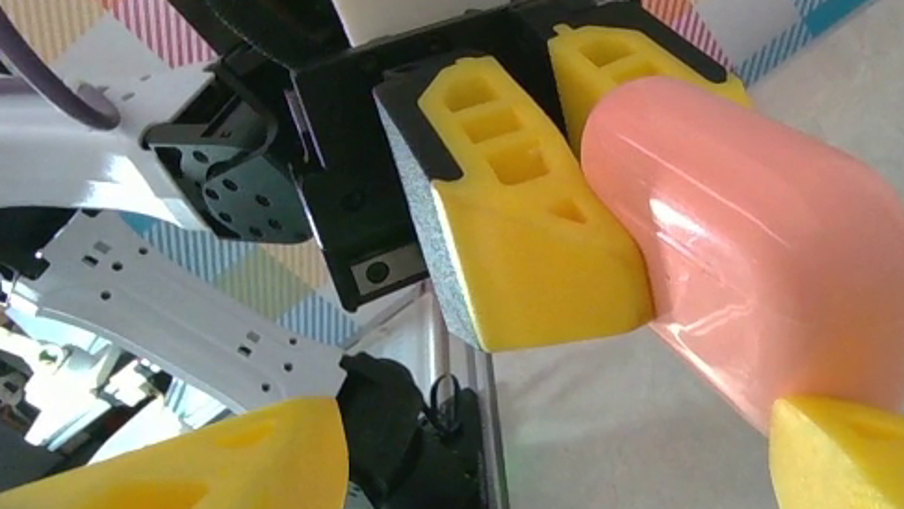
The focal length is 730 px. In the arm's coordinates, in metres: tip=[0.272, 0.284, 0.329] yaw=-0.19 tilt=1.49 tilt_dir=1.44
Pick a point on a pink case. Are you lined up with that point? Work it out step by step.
Pink case: pixel (782, 247)
Going straight down, the gripper lands: below the picture
Error right in the picture ~ 0.035 m
Error up in the picture ~ 0.007 m
Picture right, in the arm's axes = (cos(yaw), sin(yaw)) = (cos(-0.19), sin(-0.19)) = (0.982, -0.189)
Picture up, in the arm's axes = (-sin(yaw), cos(yaw)) = (0.189, 0.982)
Move = error right * picture right + error up * picture up = 0.035 * (0.982, -0.189) + 0.007 * (0.189, 0.982) = (0.036, 0.000) m
Target = tip + move = (0.272, 0.284) + (0.036, 0.000) = (0.308, 0.284) m
Distance to move = sqrt(0.036**2 + 0.000**2) = 0.036 m
Lined up (within 0.02 m)? 0.036 >= 0.02, so no
